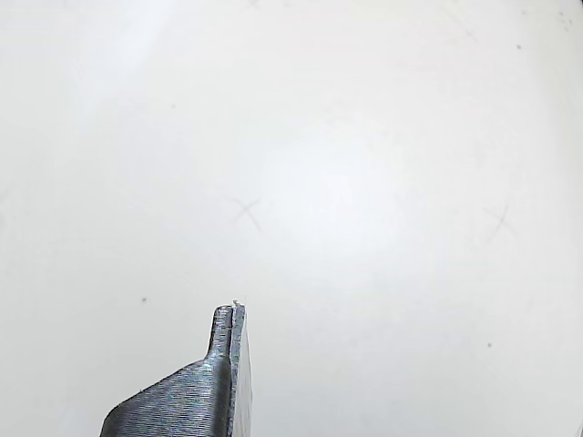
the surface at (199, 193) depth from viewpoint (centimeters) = 24.1
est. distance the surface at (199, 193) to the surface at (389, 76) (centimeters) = 10.2
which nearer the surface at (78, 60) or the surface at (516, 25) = surface at (78, 60)
